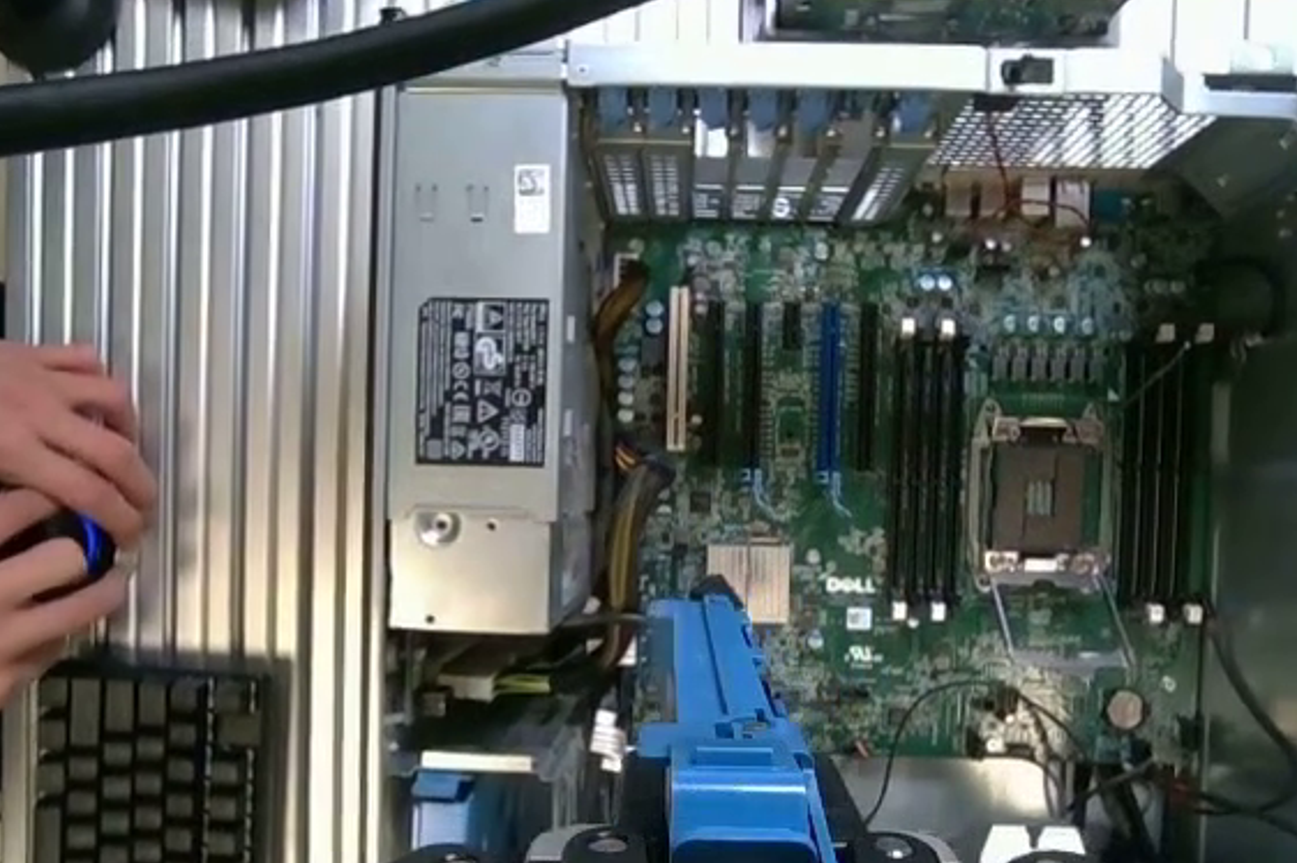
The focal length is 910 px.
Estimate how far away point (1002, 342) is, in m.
0.488
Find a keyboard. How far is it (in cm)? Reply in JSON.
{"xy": [148, 755], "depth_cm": 49.0}
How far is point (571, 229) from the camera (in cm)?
36.1
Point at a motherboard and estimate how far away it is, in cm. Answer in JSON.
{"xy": [928, 425], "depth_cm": 49.0}
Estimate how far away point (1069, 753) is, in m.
0.496
